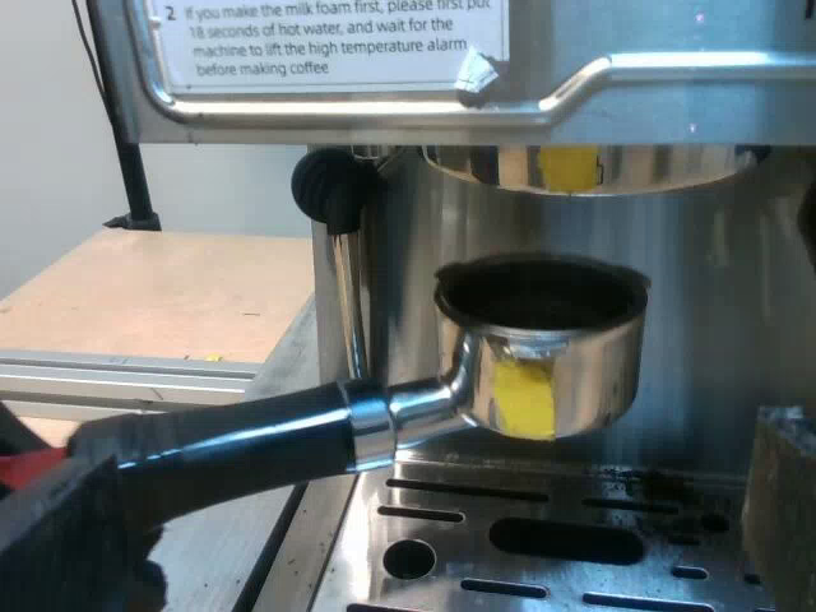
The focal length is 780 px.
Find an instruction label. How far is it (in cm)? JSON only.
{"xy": [273, 45], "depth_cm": 15.1}
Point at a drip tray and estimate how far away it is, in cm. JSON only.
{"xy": [435, 538], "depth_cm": 29.4}
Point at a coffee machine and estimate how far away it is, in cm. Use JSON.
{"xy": [635, 134], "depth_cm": 14.8}
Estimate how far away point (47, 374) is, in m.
0.472
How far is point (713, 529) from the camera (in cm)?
29.3
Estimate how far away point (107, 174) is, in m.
1.042
